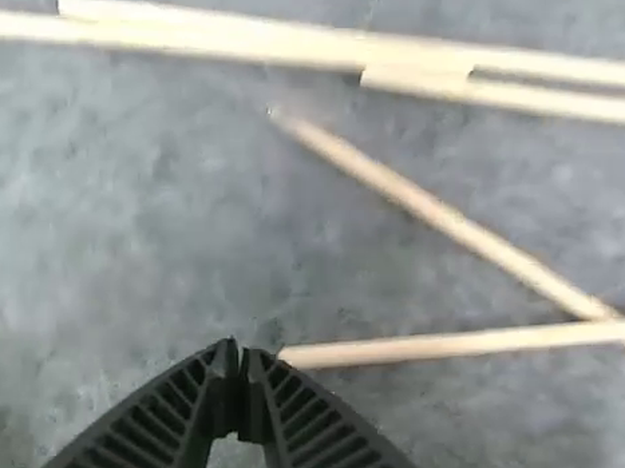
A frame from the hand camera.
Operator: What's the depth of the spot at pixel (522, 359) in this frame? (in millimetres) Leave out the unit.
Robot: 179
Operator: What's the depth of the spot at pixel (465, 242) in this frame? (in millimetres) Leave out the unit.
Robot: 184
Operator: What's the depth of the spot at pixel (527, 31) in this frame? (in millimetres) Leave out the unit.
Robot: 202
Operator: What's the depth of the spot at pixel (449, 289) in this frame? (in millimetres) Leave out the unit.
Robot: 182
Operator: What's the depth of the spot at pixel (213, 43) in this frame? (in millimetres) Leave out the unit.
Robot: 190
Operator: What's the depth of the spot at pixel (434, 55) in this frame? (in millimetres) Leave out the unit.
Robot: 193
